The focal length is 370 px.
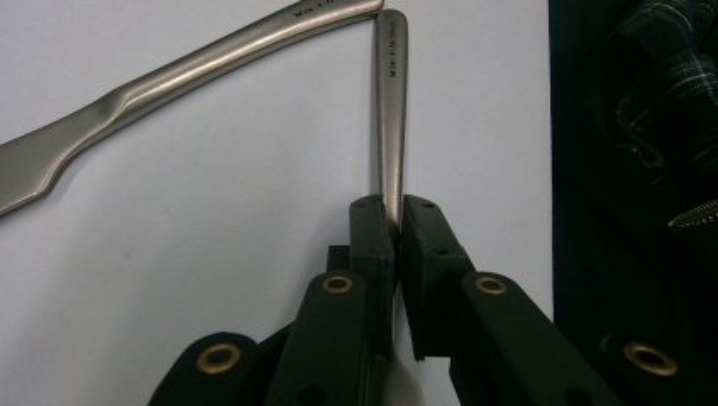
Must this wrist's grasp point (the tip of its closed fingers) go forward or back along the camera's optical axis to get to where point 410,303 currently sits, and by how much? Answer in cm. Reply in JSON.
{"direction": "back", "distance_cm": 2.9}

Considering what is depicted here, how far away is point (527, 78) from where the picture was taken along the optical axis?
0.149 meters

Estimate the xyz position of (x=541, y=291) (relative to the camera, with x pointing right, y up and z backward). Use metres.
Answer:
(0.057, -0.028, -0.115)

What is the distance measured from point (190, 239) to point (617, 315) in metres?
0.196

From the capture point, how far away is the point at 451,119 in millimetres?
137

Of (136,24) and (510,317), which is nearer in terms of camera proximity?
(510,317)

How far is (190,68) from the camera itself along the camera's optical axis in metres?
0.130

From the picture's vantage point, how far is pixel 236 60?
0.439 ft

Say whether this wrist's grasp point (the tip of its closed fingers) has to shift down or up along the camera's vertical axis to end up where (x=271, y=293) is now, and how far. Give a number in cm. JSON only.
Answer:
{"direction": "down", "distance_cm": 1.9}

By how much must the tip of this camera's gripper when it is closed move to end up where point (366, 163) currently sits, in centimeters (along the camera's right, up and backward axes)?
(-0.7, 2.1, -1.3)

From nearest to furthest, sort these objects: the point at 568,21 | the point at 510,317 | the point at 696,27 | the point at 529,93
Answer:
the point at 510,317 → the point at 529,93 → the point at 696,27 → the point at 568,21

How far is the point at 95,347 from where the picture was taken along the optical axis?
0.315 ft

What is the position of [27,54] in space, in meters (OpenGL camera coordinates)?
(-0.117, 0.053, -0.129)

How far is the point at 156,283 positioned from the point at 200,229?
0.019m

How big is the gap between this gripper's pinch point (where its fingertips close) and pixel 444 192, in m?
0.025

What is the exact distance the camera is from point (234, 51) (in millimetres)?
134

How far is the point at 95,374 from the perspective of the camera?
0.094m

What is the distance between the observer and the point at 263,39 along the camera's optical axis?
13.8 cm

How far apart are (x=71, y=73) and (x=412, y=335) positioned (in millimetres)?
143

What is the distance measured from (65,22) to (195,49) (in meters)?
0.049

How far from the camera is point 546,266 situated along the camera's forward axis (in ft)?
0.387

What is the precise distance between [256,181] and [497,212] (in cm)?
8.1

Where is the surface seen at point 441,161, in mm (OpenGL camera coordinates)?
(29, 15, -130)

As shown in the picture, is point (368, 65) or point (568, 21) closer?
point (368, 65)

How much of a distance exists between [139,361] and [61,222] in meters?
0.048

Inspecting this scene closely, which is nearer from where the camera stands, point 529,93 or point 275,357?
point 275,357

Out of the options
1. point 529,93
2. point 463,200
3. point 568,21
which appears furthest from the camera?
point 568,21
